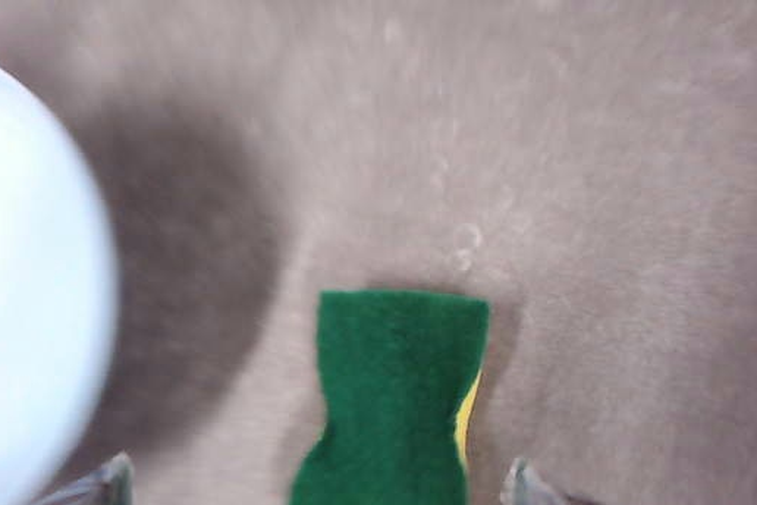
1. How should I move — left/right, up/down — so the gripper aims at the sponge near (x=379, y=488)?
right: 0.020m and down: 0.060m
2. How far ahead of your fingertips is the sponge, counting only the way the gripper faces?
0.089m
